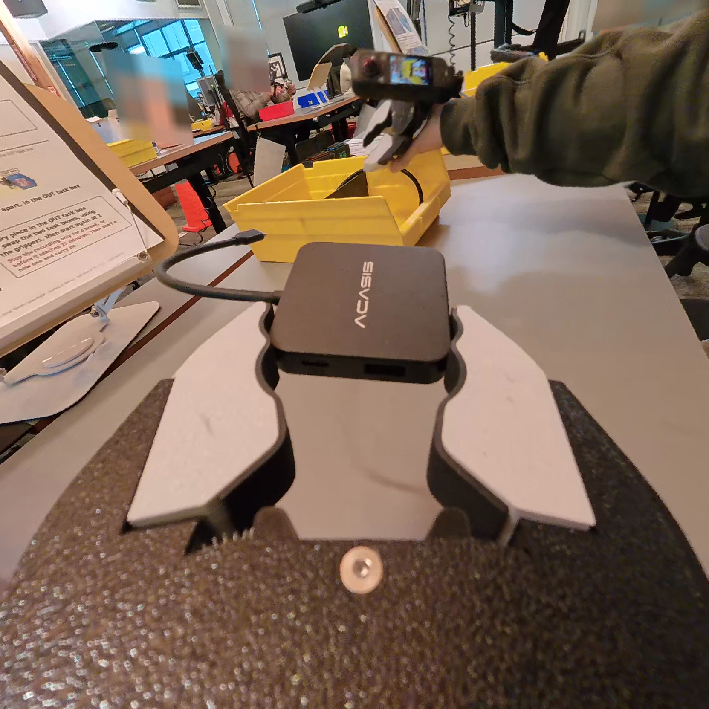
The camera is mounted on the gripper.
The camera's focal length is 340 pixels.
> Depth estimate for the bin located at (336, 212), please. (Unit: centimeters)
44.1 cm
> Depth estimate for the stand located at (34, 212), please. (Unit: centimeters)
36.1 cm
> Depth estimate for the surface at (636, 430), please. (Unit: centimeters)
22.5 cm
> Depth estimate for the grey table located at (553, 324), please. (Unit: centimeters)
31.5 cm
> Depth estimate for the black switch box located at (360, 293), please. (Unit: centimeters)
12.4 cm
> Depth estimate for the surface at (658, 461), please. (Unit: centimeters)
20.9 cm
> I'd like to know how much farther the surface at (76, 285) is than the surface at (122, 582) from where the camera is. (Unit: centimeters)
31.1 cm
